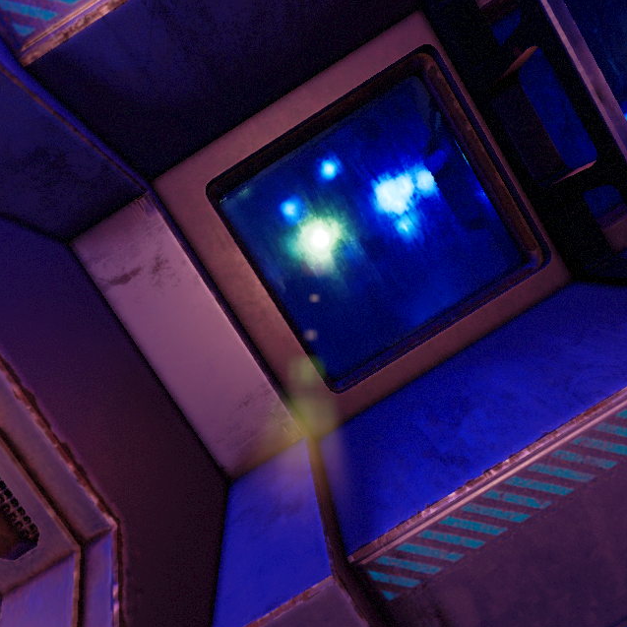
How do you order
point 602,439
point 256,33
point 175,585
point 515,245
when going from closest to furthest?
point 175,585, point 602,439, point 256,33, point 515,245

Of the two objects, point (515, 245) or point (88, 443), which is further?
point (515, 245)

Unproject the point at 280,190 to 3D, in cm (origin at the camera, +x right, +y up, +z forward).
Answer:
(-17, 62, 158)

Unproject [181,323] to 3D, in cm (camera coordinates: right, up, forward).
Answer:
(-55, -4, 131)

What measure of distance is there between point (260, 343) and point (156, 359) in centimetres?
44

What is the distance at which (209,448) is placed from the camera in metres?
1.35

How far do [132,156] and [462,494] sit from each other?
167 centimetres

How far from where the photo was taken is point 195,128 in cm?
129

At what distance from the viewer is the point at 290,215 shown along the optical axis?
1.59 metres

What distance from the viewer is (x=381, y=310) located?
5.33 feet

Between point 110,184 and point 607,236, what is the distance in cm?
212

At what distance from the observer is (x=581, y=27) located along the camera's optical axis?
156 centimetres

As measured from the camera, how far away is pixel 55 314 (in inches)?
39.6

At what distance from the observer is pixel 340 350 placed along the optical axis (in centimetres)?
163

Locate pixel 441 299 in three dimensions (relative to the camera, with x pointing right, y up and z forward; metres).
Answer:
(0.66, 0.07, 1.63)

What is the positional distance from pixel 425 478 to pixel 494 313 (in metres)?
0.83

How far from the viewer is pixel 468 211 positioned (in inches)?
63.1

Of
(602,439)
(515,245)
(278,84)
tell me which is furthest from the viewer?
(515,245)

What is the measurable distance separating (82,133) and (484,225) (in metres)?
1.71

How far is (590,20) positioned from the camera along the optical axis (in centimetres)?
156

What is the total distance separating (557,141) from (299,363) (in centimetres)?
170

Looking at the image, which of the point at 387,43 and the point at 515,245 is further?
the point at 515,245

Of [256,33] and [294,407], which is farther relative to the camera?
[294,407]
